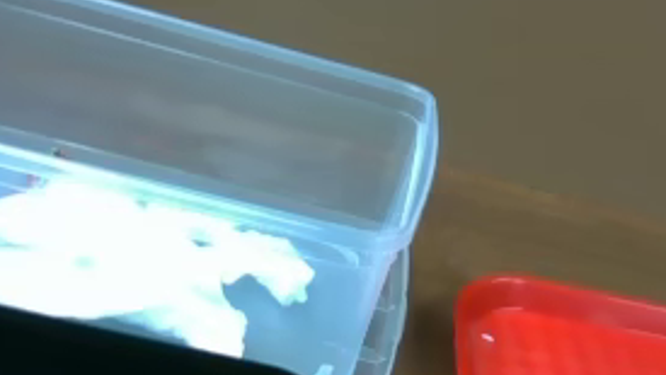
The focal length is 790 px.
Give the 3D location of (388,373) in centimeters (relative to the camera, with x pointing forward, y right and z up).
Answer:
(36.6, 2.7, -8.8)

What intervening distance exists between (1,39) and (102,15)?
60 millimetres

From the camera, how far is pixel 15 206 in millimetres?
401

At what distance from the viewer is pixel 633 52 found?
559mm

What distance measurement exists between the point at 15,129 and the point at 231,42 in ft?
0.46

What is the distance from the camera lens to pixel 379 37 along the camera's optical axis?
589 millimetres

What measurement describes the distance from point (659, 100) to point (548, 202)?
11.4 cm

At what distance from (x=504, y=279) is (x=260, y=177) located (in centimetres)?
15.5

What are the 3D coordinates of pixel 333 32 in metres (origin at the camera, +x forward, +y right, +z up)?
(0.594, 0.003, 0.111)

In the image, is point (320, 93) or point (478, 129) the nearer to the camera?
point (320, 93)

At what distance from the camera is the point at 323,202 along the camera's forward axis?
1.576 feet

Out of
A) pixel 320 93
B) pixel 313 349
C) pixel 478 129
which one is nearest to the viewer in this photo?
pixel 313 349

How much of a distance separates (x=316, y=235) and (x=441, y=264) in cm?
21.4

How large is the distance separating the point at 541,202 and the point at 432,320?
208mm

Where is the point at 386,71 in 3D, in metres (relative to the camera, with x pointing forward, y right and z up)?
(0.599, 0.042, 0.086)

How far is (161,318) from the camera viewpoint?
360mm

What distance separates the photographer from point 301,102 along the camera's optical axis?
17.80 inches

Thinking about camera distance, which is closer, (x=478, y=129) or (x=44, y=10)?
(x=44, y=10)

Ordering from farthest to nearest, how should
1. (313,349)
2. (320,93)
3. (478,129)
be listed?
(478,129), (320,93), (313,349)

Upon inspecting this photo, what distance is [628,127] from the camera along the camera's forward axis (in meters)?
0.58

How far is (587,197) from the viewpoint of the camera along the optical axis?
61.3 centimetres

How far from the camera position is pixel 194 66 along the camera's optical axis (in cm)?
45.7
